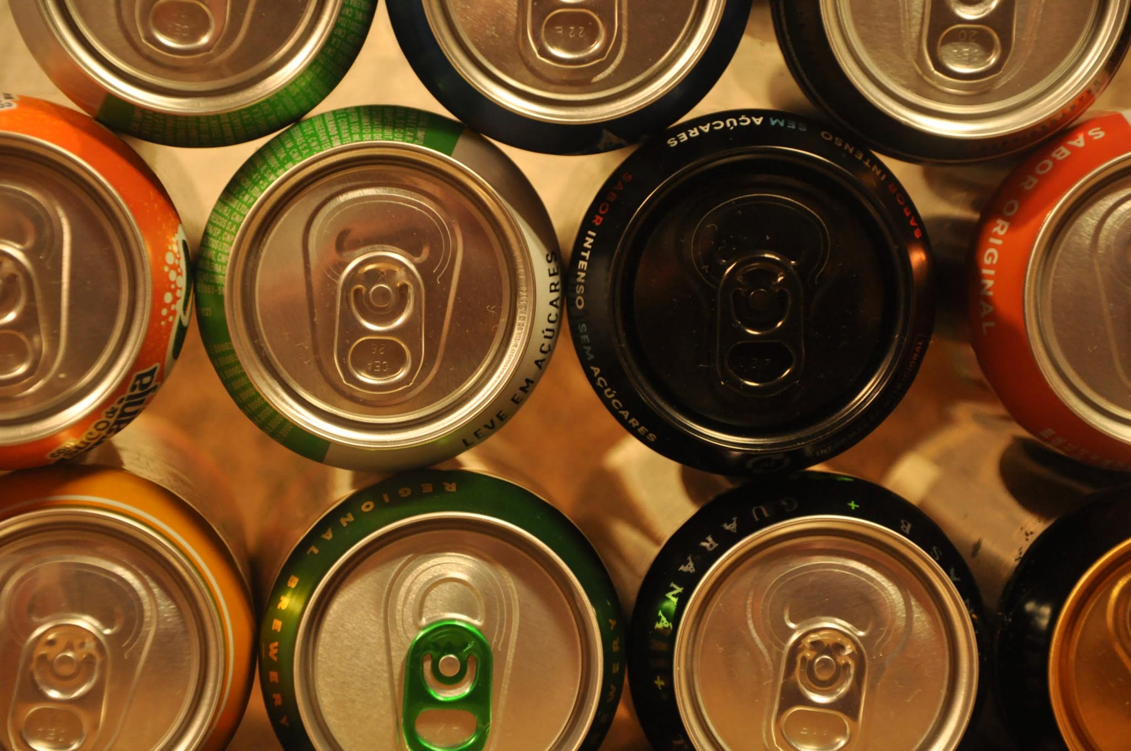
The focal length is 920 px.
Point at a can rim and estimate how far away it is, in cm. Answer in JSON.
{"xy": [380, 426], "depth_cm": 16.4}
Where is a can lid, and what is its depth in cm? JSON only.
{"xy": [450, 642], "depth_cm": 16.4}
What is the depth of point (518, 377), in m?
0.17
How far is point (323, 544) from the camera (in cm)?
16.8
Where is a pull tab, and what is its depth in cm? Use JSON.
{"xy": [380, 323], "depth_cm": 16.5}
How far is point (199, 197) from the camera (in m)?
0.19
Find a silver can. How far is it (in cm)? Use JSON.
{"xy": [380, 287], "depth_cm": 16.3}
